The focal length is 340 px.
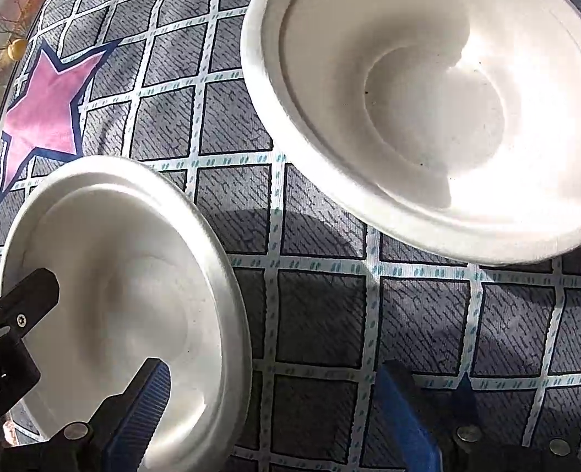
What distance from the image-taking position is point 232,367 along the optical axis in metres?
0.09

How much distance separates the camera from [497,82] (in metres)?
0.10

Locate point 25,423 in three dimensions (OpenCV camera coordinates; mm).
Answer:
(-177, 122, 149)

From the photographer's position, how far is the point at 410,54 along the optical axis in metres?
0.11

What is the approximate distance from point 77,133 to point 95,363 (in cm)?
12.3

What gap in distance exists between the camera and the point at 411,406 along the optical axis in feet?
0.27

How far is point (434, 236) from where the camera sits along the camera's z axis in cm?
7.1

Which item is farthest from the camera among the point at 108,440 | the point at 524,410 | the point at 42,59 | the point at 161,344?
the point at 42,59

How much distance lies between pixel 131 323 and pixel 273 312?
0.06 meters

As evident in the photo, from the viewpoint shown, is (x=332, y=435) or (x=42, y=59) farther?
(x=42, y=59)

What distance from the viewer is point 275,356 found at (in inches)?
4.68

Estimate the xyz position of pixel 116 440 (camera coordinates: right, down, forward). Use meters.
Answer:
(-0.041, 0.048, 0.062)

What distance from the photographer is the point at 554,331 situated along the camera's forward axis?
0.09 meters

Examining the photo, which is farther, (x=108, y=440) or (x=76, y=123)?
(x=76, y=123)

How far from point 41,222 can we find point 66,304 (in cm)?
4.0

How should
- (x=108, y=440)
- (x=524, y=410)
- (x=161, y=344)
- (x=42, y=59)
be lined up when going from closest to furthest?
(x=108, y=440) → (x=524, y=410) → (x=161, y=344) → (x=42, y=59)

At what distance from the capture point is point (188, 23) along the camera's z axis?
5.75 inches

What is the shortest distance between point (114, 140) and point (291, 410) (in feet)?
0.48

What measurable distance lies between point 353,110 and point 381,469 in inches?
5.19

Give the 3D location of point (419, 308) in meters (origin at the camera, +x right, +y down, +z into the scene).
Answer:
(0.044, 0.024, 0.109)

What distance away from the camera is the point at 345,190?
7.6 centimetres

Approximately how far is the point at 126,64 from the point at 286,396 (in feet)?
0.59

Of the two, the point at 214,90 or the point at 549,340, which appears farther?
the point at 214,90
